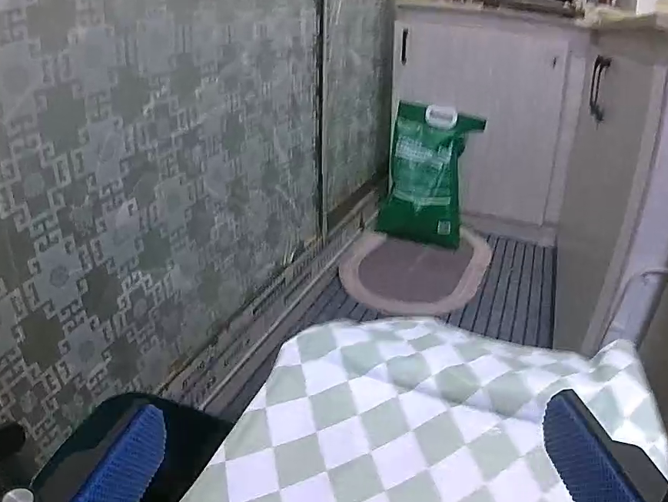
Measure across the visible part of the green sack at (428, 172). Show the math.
Actual size ~ 42.3 cm
Endpoints: (414, 240), (443, 108)
Size in pixels = sqrt((443 - 414)**2 + (240 - 108)**2) = 135 px
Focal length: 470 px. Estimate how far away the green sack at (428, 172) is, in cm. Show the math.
Depth = focal length * actual size / size in pixels = 470 * 42.3 / 135 = 147.3 cm
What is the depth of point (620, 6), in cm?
125.7
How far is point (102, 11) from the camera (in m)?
0.444
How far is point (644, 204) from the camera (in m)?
0.494
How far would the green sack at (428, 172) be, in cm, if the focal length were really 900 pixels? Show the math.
Depth = focal length * actual size / size in pixels = 900 * 42.3 / 135 = 282.0 cm
